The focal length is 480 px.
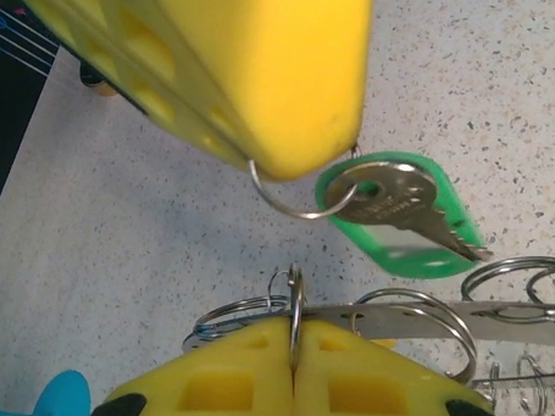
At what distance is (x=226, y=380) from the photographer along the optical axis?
0.074 meters

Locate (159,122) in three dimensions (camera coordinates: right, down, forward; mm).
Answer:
(-22, -16, 90)

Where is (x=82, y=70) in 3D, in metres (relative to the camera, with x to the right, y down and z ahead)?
(-0.239, -0.169, 0.575)

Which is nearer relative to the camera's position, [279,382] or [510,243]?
[279,382]

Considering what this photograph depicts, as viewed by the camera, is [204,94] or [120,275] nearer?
[204,94]

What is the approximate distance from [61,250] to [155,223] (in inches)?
5.56

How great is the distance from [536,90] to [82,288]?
0.390 m

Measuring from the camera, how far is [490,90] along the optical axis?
260mm

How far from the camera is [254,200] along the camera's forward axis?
1.123 ft

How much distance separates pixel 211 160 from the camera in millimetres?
390

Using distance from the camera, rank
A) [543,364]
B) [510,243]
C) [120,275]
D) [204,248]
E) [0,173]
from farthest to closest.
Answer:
1. [0,173]
2. [120,275]
3. [204,248]
4. [510,243]
5. [543,364]

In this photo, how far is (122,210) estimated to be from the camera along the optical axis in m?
0.443

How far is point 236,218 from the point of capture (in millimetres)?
348

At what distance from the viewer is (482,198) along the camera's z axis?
0.795 feet

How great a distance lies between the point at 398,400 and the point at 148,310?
12.79 inches

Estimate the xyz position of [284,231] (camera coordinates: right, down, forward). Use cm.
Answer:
(0.5, 1.5, 31.5)

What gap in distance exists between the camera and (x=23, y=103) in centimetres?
67.8

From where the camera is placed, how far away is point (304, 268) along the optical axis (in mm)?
295

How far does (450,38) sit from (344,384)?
0.273 metres

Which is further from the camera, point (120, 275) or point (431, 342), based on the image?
point (120, 275)

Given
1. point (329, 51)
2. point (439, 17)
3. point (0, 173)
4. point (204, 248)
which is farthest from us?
point (0, 173)

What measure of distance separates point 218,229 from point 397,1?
21.0cm

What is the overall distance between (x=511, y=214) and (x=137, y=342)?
274 mm
